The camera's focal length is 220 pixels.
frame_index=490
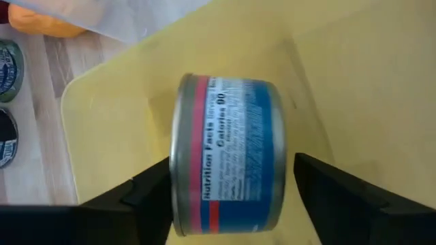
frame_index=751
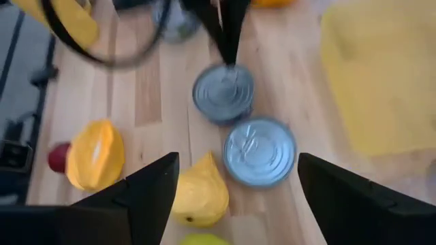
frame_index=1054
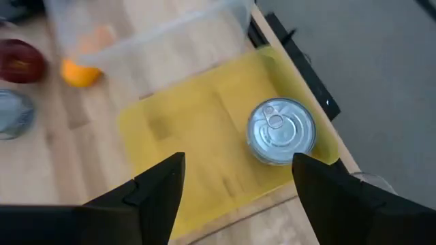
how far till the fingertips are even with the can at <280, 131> approximately 16.8cm
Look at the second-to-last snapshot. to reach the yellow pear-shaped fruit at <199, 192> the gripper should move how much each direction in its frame 3.0cm to the left, 9.5cm down, 9.8cm forward
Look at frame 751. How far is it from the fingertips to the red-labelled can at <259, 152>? approximately 16.0cm
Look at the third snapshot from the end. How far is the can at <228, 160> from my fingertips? approximately 3.1cm
